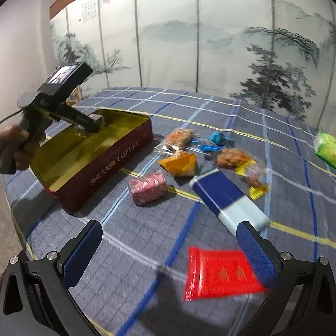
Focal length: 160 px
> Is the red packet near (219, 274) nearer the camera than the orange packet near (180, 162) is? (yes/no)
yes
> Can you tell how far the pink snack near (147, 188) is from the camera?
about 20.3 cm
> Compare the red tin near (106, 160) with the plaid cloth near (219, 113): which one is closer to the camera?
the red tin
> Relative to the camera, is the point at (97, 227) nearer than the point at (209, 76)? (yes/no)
yes
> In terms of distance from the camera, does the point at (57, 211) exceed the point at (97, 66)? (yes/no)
no
